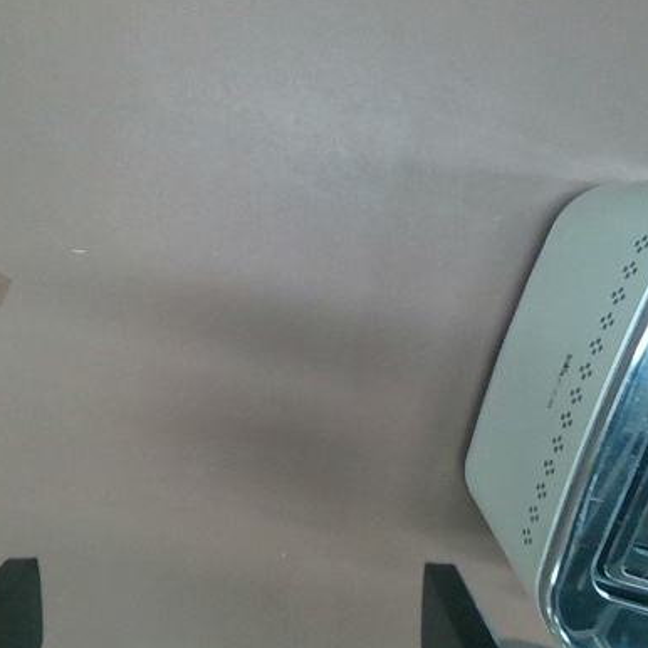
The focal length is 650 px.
- Please say if the toaster at <640, 455> is on the left or right of the tool. Answer in a sentence.
- To center on the toaster at <640, 455>, the arm must translate right.
- How far ahead of your fingertips is the toaster at <640, 455>, counting only the way the gripper faces? No need to be exact. Answer in a sentence.
- Along the tool axis, the toaster at <640, 455> sits beyond the tool tip by 13cm.
